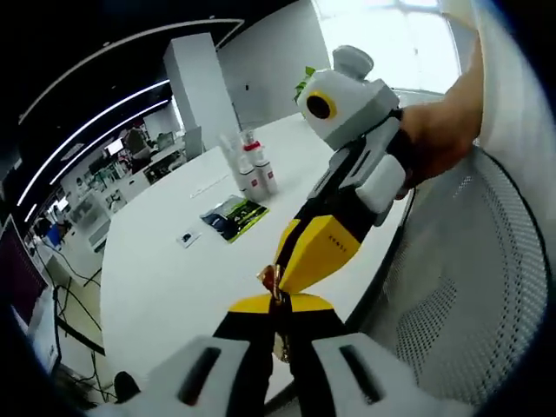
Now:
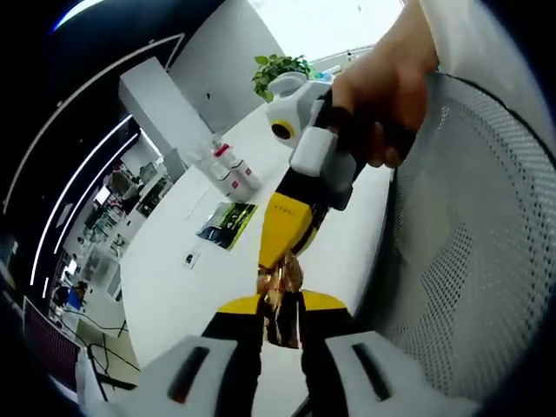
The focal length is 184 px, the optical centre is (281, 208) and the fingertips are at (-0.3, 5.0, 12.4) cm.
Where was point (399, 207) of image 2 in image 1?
[400, 250]
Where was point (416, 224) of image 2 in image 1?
[409, 270]
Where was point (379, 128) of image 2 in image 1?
[410, 174]
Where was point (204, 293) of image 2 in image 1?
[193, 276]
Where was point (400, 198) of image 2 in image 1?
[403, 243]
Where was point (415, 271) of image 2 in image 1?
[395, 312]
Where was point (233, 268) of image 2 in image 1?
[229, 261]
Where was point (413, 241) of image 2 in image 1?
[402, 284]
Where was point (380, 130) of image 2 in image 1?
[410, 176]
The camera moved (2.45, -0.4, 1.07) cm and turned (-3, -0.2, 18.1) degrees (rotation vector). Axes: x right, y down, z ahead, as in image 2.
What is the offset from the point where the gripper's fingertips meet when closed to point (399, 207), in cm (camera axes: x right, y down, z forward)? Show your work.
Match in image 1: (400, 250)
Lens distortion: too large to triangulate
Depth by eye ≈ 22.0 cm
Right of the camera ≈ 16.6 cm
Down from the camera ≈ -0.2 cm
Offset = (right, down, depth) - fingertips = (16.6, -0.2, 22.0) - (-0.3, 5.0, 12.4) = (16.9, -5.2, 9.6) cm
Would closing now pinch that exact spot? no
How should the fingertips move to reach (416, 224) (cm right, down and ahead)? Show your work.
Match in image 1: (409, 270)
Lens distortion: too large to triangulate
Depth by eye ≈ 17.4 cm
Right of the camera ≈ 16.1 cm
Down from the camera ≈ 1.9 cm
Offset = (right, down, depth) - fingertips = (16.1, 1.9, 17.4) - (-0.3, 5.0, 12.4) = (16.4, -3.1, 5.0) cm
Would closing now pinch that exact spot? no
